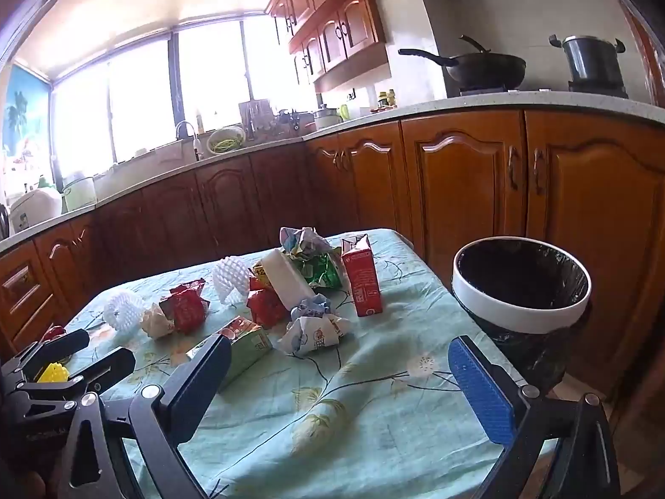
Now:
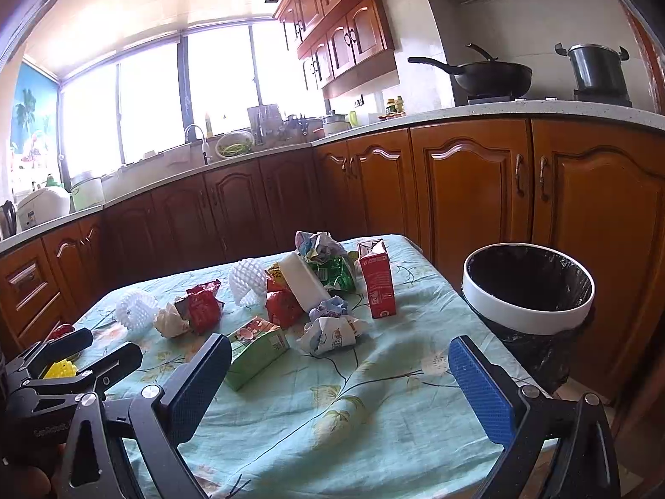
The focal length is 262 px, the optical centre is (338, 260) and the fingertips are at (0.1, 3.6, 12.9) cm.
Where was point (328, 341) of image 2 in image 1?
[310, 341]
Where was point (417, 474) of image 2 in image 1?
[399, 483]
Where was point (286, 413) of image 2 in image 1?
[266, 416]
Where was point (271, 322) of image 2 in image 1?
[253, 322]
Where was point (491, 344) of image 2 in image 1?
[482, 344]
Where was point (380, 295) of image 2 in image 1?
[365, 292]
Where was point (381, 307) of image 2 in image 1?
[367, 305]
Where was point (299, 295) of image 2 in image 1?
[281, 294]
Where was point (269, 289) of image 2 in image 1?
[251, 288]
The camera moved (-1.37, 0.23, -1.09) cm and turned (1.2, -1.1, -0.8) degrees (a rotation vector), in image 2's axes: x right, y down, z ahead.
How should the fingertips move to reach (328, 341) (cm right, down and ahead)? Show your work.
Same point in image 1: (310, 341)
Lens distortion: too large to triangulate
Estimated depth ≈ 25.1 cm
Right of the camera ≈ -0.9 cm
Down from the camera ≈ 8.1 cm
From the fingertips = (right, down, depth) - fingertips = (-0.9, 8.1, 25.1) - (0.1, 3.6, 12.9) = (-1.0, 4.5, 12.2) cm
If I closed now, would that point be between the fingertips? no
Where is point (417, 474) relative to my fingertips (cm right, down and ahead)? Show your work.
Same point in image 1: (399, 483)
Lens distortion: too large to triangulate
Estimated depth ≈ 12.6 cm
Right of the camera ≈ 5.4 cm
Down from the camera ≈ 14.5 cm
From the fingertips = (right, down, depth) - fingertips = (5.4, 14.5, 12.6) - (0.1, 3.6, 12.9) = (5.3, 10.9, -0.3) cm
If I closed now, would that point be between the fingertips? no
